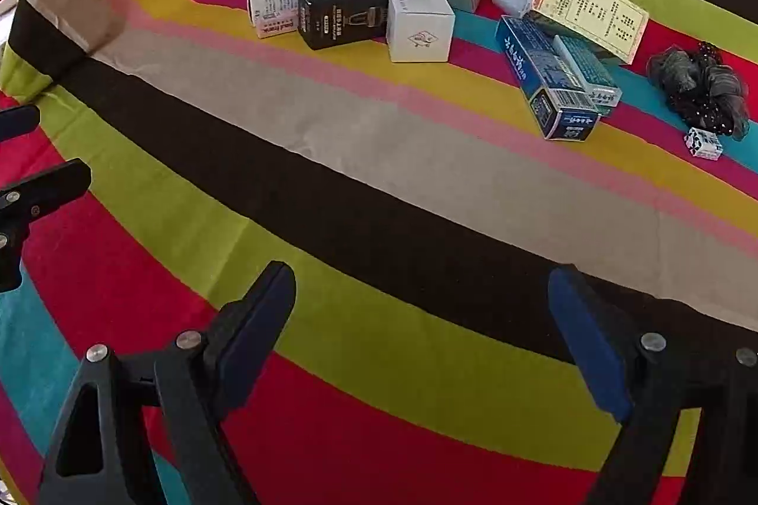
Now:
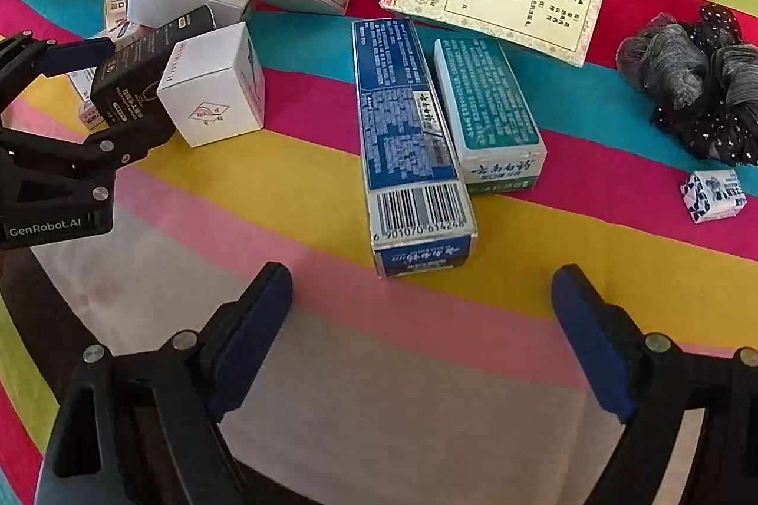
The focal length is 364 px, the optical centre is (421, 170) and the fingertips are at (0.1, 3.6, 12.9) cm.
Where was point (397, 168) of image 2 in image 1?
[559, 82]
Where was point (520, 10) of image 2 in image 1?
[603, 27]
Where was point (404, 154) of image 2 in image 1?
[559, 78]
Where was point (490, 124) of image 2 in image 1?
[595, 75]
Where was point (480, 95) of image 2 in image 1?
[587, 63]
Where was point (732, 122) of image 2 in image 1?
[713, 106]
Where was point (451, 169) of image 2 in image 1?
[582, 88]
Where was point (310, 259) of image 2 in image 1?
[500, 127]
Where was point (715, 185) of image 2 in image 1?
[704, 135]
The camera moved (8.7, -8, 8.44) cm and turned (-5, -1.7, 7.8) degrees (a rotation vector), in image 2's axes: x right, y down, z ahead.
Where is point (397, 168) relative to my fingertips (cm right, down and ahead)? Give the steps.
Match in image 1: (559, 82)
Lens distortion: too large to triangulate
Estimated depth ≈ 11.2 cm
Right of the camera = (x - centre x) * depth / focal length = (397 - 421) * 11.2 / 364 = -0.7 cm
Down from the camera = (y - centre y) * depth / focal length = (168 - 170) * 11.2 / 364 = -0.1 cm
From the fingertips = (right, down, depth) - fingertips = (-0.7, -0.1, 11.2) - (0.1, 3.6, 12.9) = (-0.8, -3.7, -1.7) cm
Between the fingers? no
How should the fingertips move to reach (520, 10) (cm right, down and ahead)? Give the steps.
Match in image 1: (603, 27)
Lens distortion: too large to triangulate
Estimated depth ≈ 14.6 cm
Right of the camera ≈ 4.4 cm
Down from the camera ≈ -7.1 cm
From the fingertips = (right, down, depth) - fingertips = (4.4, -7.1, 14.6) - (0.1, 3.6, 12.9) = (4.3, -10.7, 1.7) cm
Between the fingers? no
